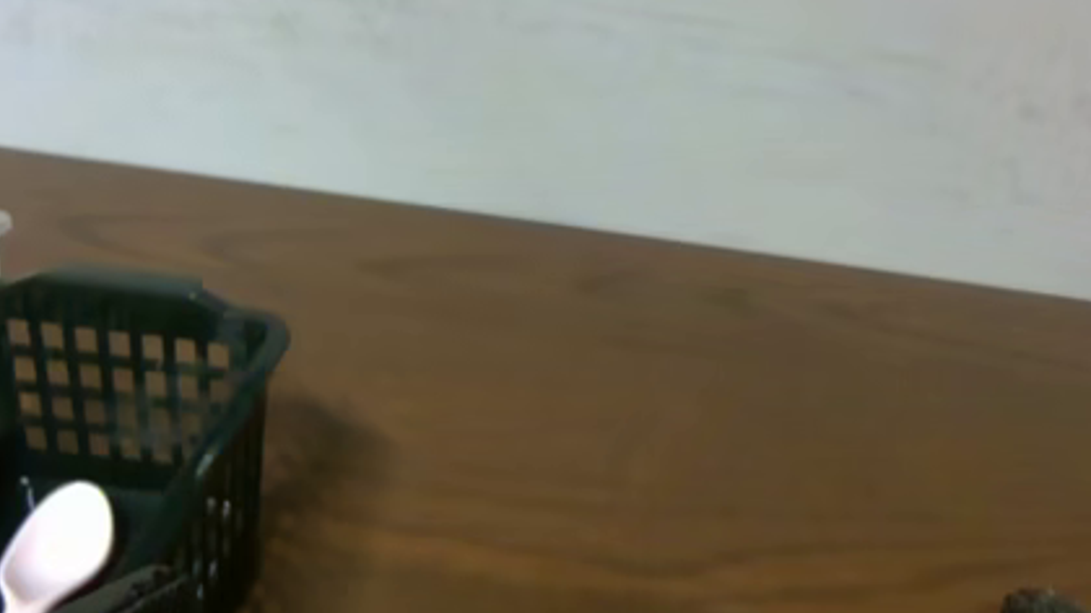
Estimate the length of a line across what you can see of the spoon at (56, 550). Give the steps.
Real size ≈ 4.8 cm
Endpoints: (6, 601), (109, 498)
Size in the image = sqrt((109 - 6)^2 + (601 - 498)^2) = 146 px
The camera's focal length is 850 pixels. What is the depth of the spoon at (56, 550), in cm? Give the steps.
Depth = focal length * real size / size in the image = 850 * 4.8 / 146 = 27.9 cm
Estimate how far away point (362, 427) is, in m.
0.39
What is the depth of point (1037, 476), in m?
0.43
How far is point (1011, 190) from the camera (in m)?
0.58
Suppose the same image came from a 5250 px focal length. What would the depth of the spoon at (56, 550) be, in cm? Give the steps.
Depth = focal length * real size / size in the image = 5250 * 4.8 / 146 = 172.6 cm
